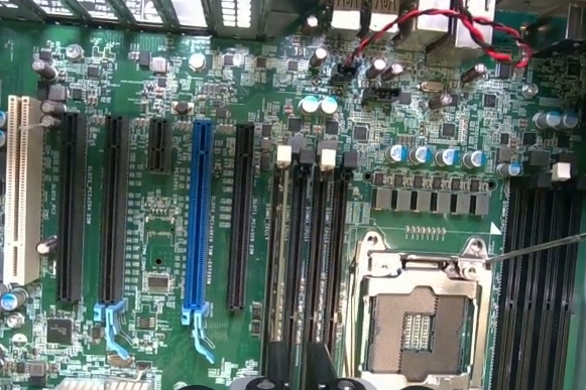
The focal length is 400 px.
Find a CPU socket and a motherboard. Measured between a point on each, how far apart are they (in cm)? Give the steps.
CPU socket: at (421, 305), depth ≈ 20.6 cm
Motherboard: at (192, 201), depth ≈ 18.9 cm
Difference in the image plane ≈ 12.8 cm
Depth difference = 20.6 - 18.9 = 1.7 cm
Straight-line distance = √(difference in the image plane² + depth difference²) = √(12.8² + 1.7²) = 12.9 cm
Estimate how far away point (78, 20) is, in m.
0.188
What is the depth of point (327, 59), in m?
0.198
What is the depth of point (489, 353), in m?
0.213
